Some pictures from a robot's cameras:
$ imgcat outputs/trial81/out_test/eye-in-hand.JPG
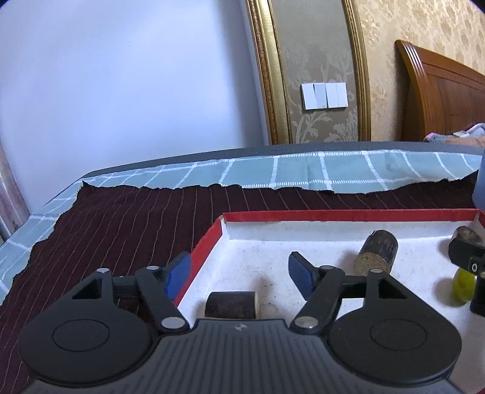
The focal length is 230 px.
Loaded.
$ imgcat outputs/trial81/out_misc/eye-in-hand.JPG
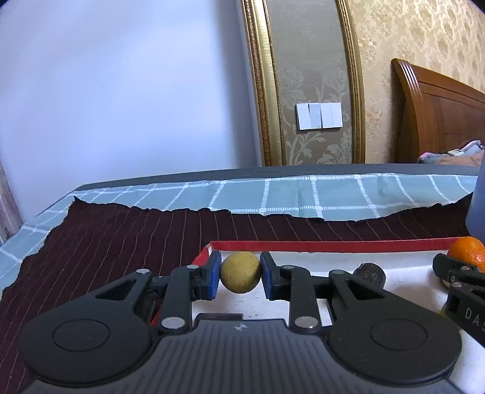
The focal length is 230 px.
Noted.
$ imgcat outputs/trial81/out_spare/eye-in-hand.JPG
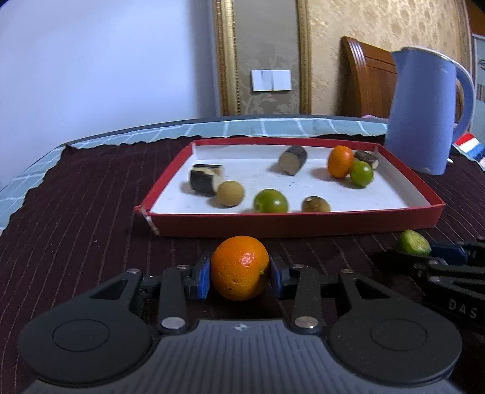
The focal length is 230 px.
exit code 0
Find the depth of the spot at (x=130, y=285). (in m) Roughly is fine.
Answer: 0.08 meters
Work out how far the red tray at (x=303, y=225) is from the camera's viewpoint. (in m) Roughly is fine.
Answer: 0.19 meters
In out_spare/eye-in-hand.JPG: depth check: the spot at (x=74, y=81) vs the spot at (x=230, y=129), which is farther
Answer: The spot at (x=74, y=81)
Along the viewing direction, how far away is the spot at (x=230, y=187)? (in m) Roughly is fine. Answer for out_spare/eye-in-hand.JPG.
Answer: 0.24 meters
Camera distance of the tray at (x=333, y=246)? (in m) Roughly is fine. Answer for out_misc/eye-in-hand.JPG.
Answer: 0.21 meters
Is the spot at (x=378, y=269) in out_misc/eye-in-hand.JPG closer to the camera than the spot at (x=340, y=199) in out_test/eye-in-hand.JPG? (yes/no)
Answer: Yes
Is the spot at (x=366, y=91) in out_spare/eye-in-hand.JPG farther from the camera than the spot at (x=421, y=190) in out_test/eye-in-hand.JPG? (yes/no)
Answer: Yes
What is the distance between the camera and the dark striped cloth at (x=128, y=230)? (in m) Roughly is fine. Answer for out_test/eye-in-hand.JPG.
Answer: 0.30 meters
